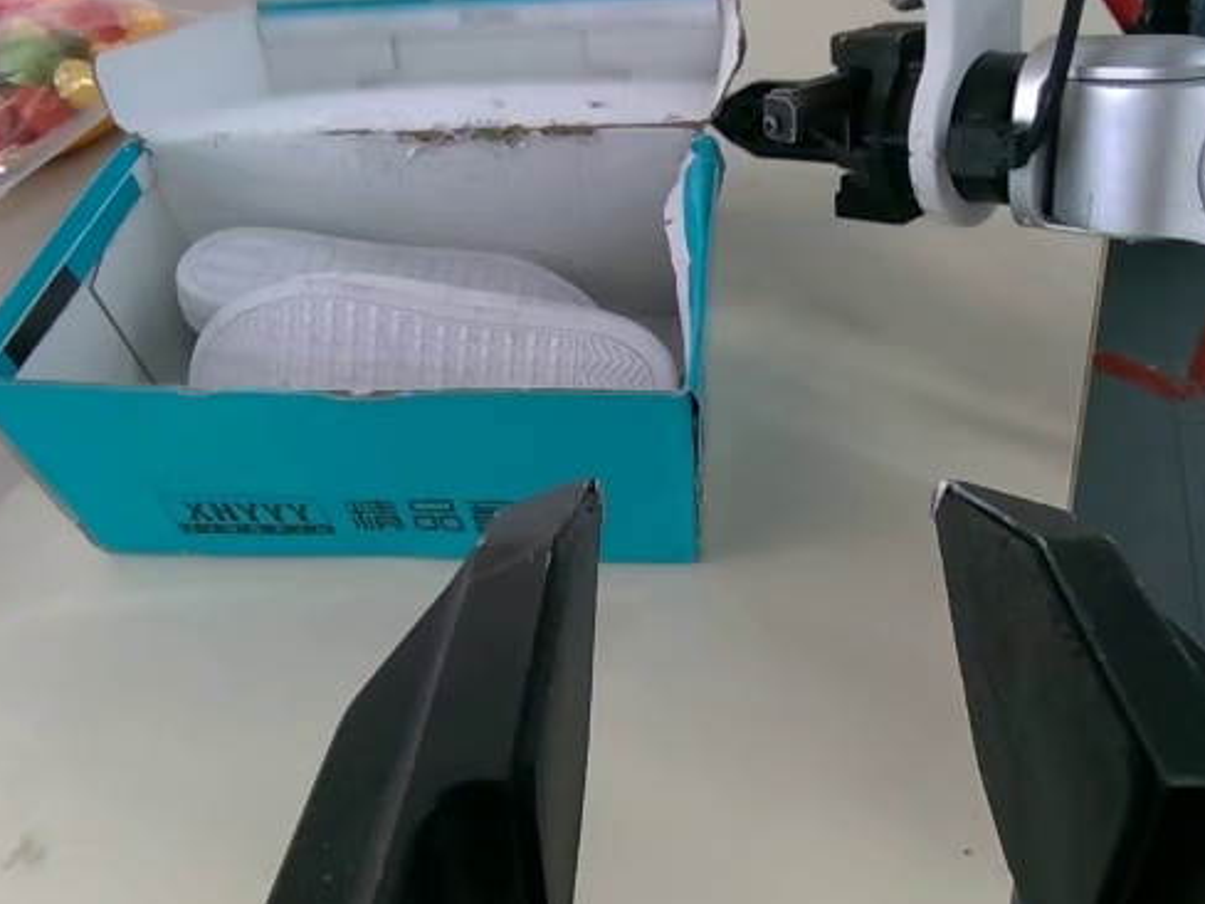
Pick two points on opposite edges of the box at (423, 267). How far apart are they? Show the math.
Physical size: about 20.8 cm
Endpoints: (32, 262), (708, 271)
Size in the image = sqrt((708 - 32)^2 + (271 - 262)^2) = 676 px
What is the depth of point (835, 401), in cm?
37.0
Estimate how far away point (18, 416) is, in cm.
27.2
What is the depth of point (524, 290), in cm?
32.7
